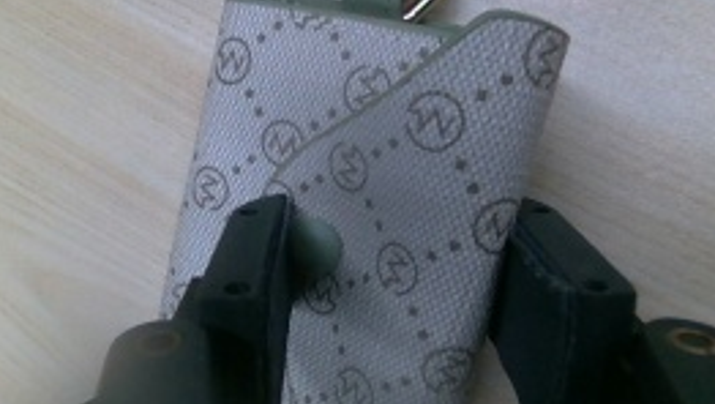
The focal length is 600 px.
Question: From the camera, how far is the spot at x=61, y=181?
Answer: 14.1 cm

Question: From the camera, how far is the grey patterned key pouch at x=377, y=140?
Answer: 8.0 cm

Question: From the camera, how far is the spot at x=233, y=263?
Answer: 7.5 cm

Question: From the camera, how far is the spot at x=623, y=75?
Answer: 10.7 cm

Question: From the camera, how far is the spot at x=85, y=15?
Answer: 13.5 cm

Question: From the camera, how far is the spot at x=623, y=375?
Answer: 7.2 cm

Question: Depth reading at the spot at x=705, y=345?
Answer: 6.9 cm

